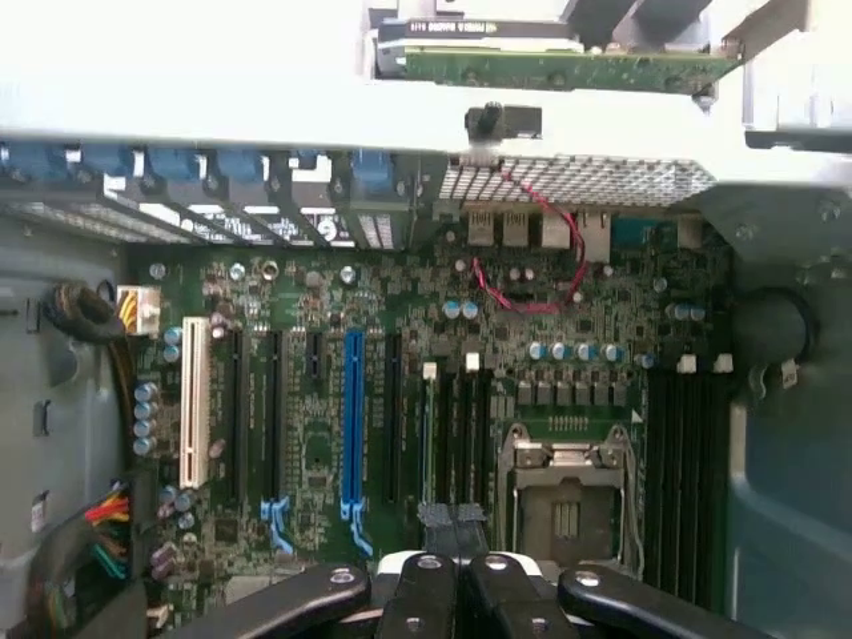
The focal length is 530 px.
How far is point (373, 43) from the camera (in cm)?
25.2
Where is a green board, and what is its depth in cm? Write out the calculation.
Pixel: (559, 67)
Edges: (400, 69), (724, 74)
Apparent size = √((724 − 400)² + (74 − 69)²) = 324 px
Physical size ≈ 14.6 cm
Distance from the camera = focal length × physical size ÷ apparent size = 530 × 14.6 ÷ 324 = 23.9 cm
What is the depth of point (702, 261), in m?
0.292
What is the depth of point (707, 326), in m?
0.292
